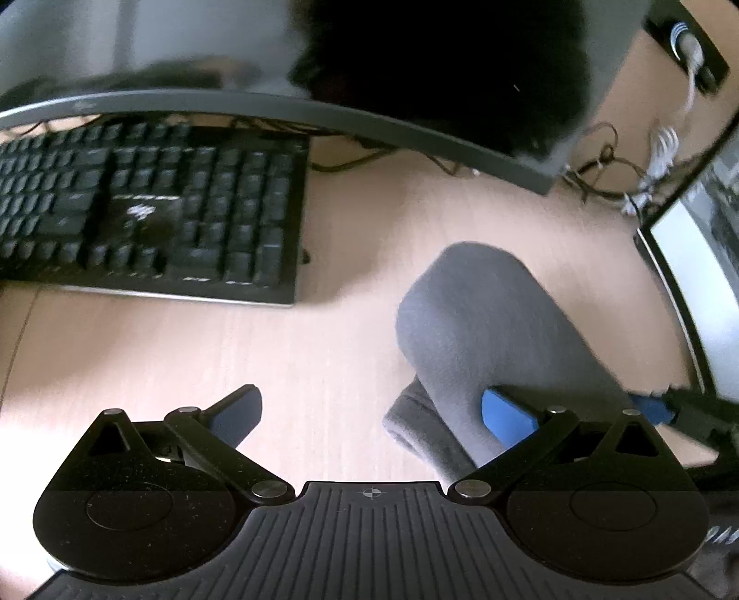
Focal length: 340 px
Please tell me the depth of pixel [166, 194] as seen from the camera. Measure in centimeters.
Roughly 19.5 cm
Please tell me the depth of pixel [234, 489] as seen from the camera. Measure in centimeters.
Roughly 6.2 cm
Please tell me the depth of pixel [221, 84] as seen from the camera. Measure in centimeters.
Roughly 16.6 cm
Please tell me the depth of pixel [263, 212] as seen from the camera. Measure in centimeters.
Roughly 21.1 cm
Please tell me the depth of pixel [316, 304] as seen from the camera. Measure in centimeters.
Roughly 23.6 cm
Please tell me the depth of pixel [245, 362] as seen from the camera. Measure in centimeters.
Roughly 20.1 cm
